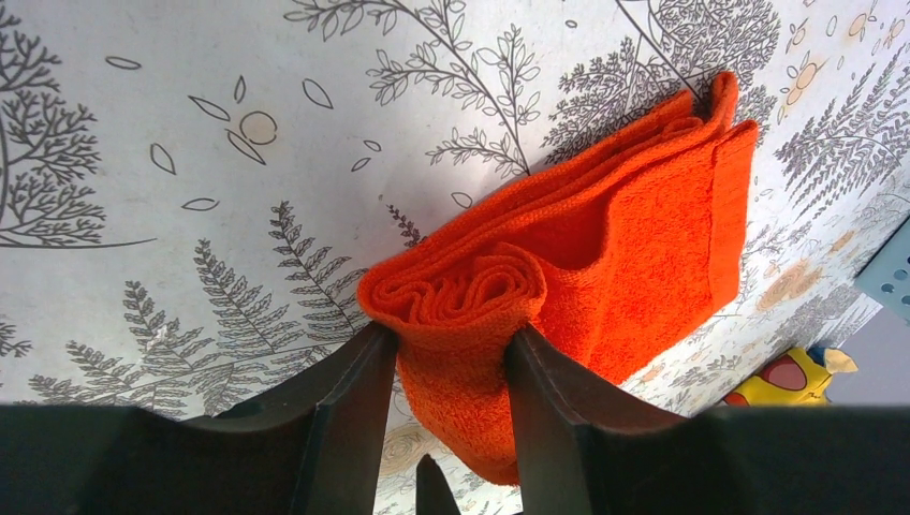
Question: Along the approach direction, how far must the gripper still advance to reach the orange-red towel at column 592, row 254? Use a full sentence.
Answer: The remaining forward travel before the fingers are even with the orange-red towel at column 592, row 254 is 0.015 m.

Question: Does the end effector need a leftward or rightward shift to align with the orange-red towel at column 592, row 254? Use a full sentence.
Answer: The lateral correction needed for the orange-red towel at column 592, row 254 is to the right.

